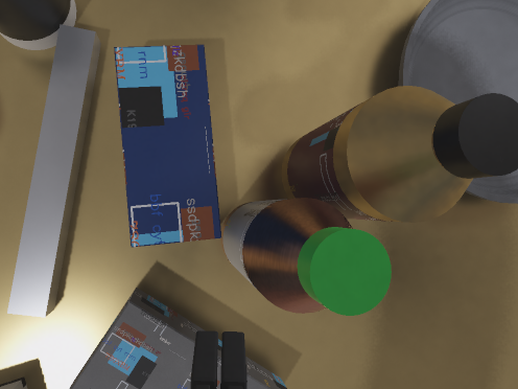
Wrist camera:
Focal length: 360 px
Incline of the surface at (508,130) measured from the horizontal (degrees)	0
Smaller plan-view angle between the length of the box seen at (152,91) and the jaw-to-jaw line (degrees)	83
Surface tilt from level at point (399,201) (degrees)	56
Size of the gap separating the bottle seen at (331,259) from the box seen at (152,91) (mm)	5
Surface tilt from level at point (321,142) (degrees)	90
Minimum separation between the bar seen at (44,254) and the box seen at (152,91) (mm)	20
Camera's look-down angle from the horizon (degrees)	77
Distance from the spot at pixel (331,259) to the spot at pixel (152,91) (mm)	153
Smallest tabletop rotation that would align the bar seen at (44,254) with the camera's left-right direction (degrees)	82
